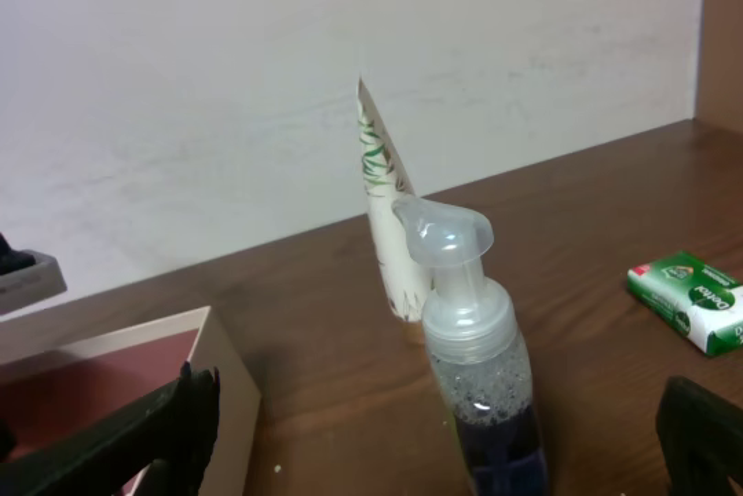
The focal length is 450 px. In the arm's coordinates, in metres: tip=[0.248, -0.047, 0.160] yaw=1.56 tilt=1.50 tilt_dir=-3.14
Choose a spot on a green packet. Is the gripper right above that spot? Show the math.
Green packet: at (713, 309)
Where the gripper would land: below the picture
Gap right in the picture ≈ 0.154 m
Gap up in the picture ≈ 0.177 m
Picture right, in the arm's axes = (cos(yaw), sin(yaw)) = (cos(1.56), sin(1.56)) = (0.011, 1.000)
Picture up, in the arm's axes = (-sin(yaw), cos(yaw)) = (-1.000, 0.011)
Move = gap right × picture right + gap up × picture up = 0.154 × (0.011, 1.000) + 0.177 × (-1.000, 0.011) = (-0.175, 0.156) m
Target = tip + move = (0.248, -0.047) + (-0.175, 0.156) = (0.073, 0.109) m
Length of the move = √((-0.175)² + 0.156²) = 0.234 m
Lined up (within 0.02 m)? 0.234 ≥ 0.02, so no
